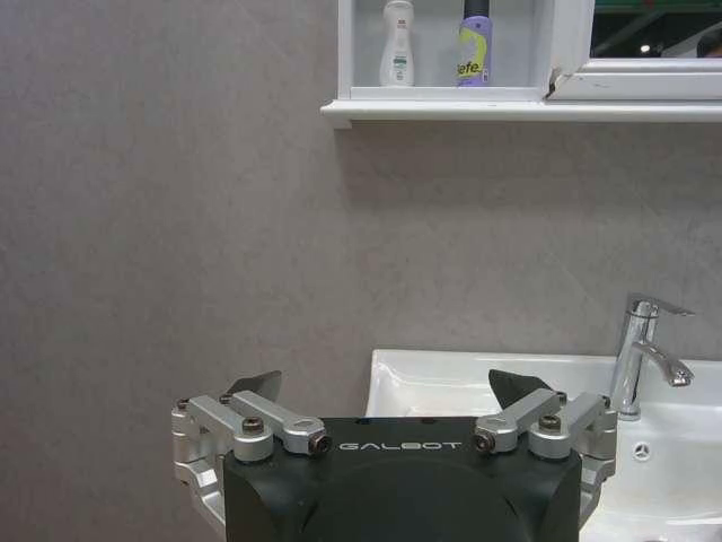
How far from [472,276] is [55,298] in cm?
74.9

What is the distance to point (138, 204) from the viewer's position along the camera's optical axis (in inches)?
29.92

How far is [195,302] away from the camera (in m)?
0.789

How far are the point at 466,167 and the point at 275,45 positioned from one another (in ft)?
1.173

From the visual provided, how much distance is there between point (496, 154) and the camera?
70.2 cm

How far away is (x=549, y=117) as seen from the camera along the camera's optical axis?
582 mm

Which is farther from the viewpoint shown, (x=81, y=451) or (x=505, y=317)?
(x=81, y=451)

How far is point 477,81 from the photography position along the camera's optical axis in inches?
23.81

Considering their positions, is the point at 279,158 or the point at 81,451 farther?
the point at 81,451

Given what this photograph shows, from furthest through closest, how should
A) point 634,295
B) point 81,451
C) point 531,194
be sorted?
1. point 81,451
2. point 531,194
3. point 634,295

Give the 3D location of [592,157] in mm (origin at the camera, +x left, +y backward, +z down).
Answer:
(-361, -693, -189)

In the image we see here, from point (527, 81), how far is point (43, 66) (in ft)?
2.569

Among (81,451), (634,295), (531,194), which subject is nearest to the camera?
(634,295)

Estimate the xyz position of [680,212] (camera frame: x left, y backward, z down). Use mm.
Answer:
(-506, -700, -103)

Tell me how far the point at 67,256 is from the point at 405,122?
0.637 meters

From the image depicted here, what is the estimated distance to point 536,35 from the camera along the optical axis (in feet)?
2.086

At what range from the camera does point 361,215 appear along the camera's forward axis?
2.414 feet

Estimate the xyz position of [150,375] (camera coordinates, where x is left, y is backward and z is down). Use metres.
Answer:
(0.397, -0.825, 0.183)

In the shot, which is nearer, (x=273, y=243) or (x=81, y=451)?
(x=273, y=243)

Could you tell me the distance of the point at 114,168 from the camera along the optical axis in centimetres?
75.0

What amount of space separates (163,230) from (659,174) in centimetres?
82.0

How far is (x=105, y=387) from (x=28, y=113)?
0.501m

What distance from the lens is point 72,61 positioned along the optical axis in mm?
721
